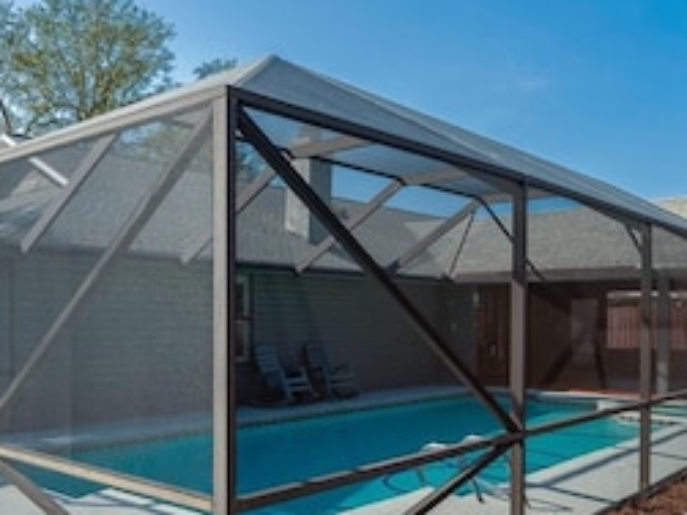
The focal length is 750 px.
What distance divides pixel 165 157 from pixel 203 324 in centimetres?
75

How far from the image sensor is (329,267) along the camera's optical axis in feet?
21.2

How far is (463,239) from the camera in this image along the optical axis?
20.3 ft

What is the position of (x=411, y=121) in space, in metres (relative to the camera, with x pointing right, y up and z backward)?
(0.39, 0.78, -4.27)

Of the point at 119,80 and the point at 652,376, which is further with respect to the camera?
the point at 119,80

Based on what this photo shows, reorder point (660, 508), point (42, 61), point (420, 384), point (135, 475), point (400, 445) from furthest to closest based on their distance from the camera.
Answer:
point (42, 61) > point (420, 384) > point (660, 508) > point (400, 445) > point (135, 475)

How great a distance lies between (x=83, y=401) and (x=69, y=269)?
591 mm

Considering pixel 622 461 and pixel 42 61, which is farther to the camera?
pixel 42 61

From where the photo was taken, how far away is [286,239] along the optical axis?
5029 mm

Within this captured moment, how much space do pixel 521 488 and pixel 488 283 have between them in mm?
1487

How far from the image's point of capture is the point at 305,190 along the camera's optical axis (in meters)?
2.99

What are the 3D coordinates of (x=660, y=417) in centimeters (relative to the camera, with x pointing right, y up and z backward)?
(284, -142, -688)

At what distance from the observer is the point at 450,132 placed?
4.92 metres

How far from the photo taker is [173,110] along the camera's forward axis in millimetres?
2829

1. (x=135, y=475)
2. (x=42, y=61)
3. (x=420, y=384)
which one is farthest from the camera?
(x=42, y=61)

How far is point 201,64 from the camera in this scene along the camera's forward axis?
19117mm

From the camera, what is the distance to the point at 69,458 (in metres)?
3.39

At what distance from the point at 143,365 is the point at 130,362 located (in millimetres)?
112

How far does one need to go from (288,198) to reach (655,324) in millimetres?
4258

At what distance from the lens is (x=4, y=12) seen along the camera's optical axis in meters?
17.7

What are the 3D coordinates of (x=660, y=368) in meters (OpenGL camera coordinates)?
(2.96, -1.02, -7.14)

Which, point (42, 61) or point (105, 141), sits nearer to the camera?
point (105, 141)

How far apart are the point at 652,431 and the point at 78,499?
5010mm
